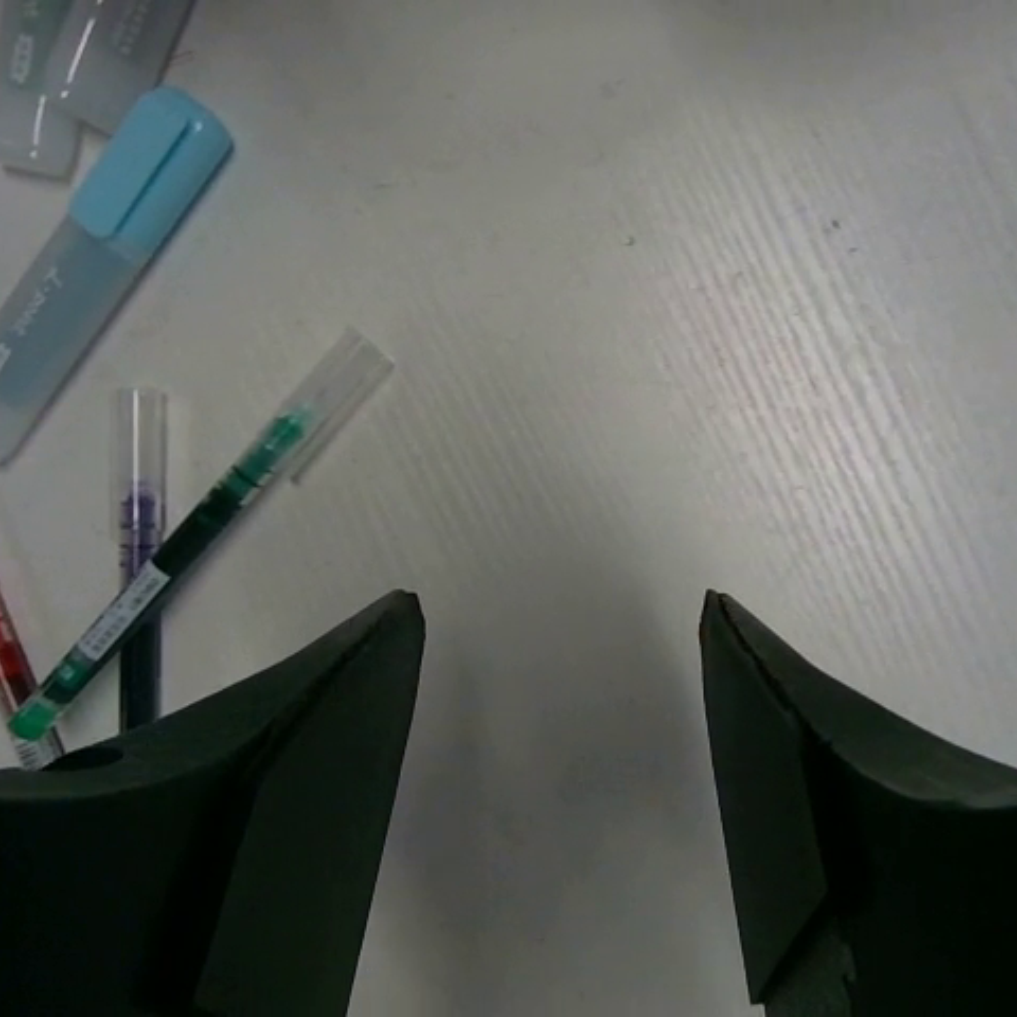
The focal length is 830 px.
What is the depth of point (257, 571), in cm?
23.4
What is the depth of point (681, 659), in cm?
22.4
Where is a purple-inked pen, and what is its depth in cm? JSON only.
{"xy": [140, 407], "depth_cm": 23.4}
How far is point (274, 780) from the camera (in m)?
0.081
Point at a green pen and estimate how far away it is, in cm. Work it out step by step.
Pixel: (352, 369)
Edges: (26, 738), (373, 346)
Apparent size = √((373 - 26)² + (738 - 346)²) = 524 px
Real size ≈ 14.3 cm
Distance from the camera = focal length · real size / apparent size = 830 · 14.3 / 524 = 22.7 cm
